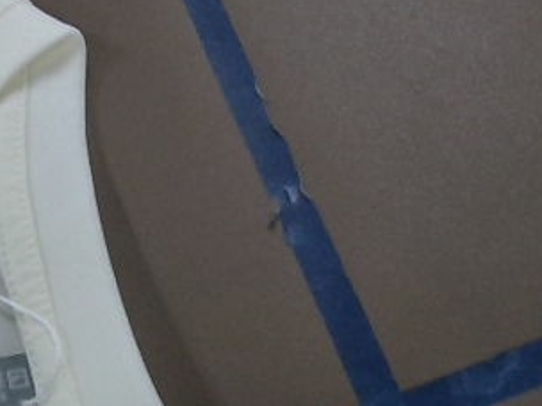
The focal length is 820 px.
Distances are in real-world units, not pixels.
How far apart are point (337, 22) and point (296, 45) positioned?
0.51 inches

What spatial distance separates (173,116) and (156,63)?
18 mm

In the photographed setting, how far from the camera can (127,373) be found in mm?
195

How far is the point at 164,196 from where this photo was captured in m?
0.213

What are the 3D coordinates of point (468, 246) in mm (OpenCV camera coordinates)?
(47, 11, 202)

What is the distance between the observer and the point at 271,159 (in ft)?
0.704

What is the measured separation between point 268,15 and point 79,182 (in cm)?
7.0

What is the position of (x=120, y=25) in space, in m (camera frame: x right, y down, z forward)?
(-0.043, -0.051, 0.234)

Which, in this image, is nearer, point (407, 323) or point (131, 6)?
point (407, 323)

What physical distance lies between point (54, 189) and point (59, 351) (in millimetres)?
43

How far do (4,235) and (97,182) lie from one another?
0.028 meters

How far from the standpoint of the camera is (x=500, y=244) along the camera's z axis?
0.659ft

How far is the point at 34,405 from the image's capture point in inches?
7.70

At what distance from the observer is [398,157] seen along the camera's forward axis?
0.695 ft

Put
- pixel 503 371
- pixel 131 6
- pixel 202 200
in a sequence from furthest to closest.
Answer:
pixel 131 6 → pixel 202 200 → pixel 503 371

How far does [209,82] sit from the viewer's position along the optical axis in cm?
22.5

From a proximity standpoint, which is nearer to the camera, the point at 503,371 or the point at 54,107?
the point at 503,371

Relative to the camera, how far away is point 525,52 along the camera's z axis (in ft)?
0.719

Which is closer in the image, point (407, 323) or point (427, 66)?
point (407, 323)

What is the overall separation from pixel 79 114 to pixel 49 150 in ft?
0.042

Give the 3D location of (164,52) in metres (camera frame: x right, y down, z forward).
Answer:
(-0.030, -0.042, 0.229)

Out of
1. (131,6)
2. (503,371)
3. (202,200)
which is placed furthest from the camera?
(131,6)

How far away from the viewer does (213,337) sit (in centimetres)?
19.9
